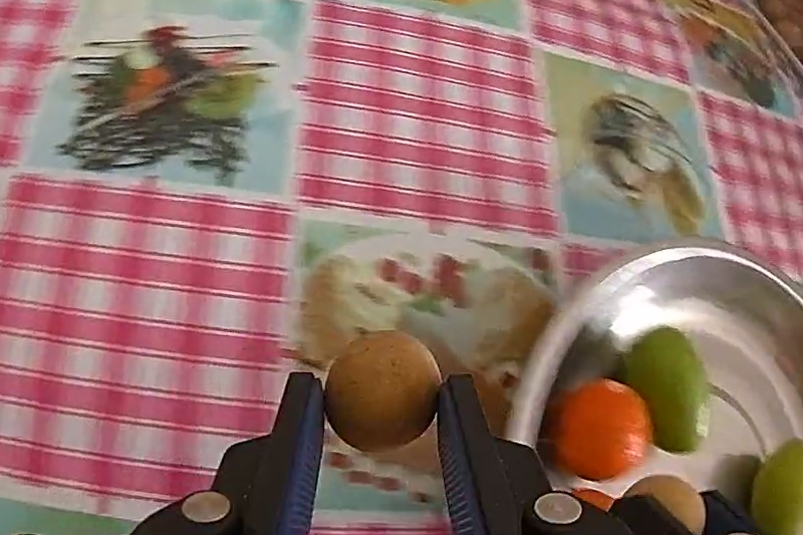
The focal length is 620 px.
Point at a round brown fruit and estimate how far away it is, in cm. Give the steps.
Position in the image: (381, 383)
Endpoints: (383, 332), (383, 450)
Size in the image = 450 − 332 = 118 px
Real size ≈ 2.5 cm
Depth = focal length × real size ÷ size in the image = 620 × 2.5 ÷ 118 = 13.1 cm
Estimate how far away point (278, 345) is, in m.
0.231
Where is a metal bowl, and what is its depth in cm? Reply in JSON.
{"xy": [783, 379], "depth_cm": 27.7}
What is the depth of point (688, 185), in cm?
32.5
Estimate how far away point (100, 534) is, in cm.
18.2
